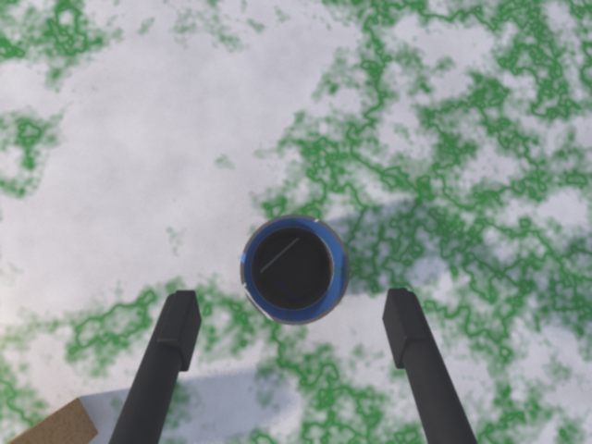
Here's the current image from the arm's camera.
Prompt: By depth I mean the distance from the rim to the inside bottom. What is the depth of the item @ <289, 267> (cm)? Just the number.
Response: 5.1

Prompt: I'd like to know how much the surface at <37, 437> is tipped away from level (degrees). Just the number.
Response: 90

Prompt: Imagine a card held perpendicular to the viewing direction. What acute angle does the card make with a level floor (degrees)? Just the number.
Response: 8

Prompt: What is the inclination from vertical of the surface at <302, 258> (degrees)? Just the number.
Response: 90

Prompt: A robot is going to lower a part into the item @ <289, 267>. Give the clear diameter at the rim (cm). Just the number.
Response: 4.9

